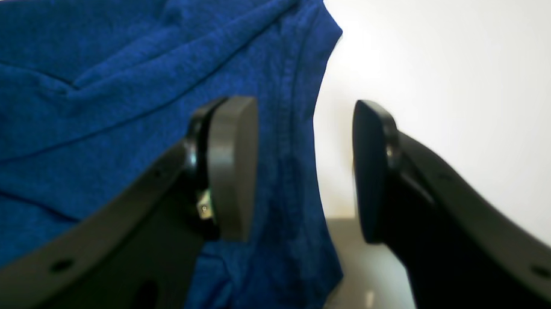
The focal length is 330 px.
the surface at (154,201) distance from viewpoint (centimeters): 7.5
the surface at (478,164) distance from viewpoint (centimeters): 17.7
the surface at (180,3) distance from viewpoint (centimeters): 17.7
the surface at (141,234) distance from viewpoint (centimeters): 6.8
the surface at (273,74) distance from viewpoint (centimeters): 17.1
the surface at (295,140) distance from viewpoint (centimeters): 16.2
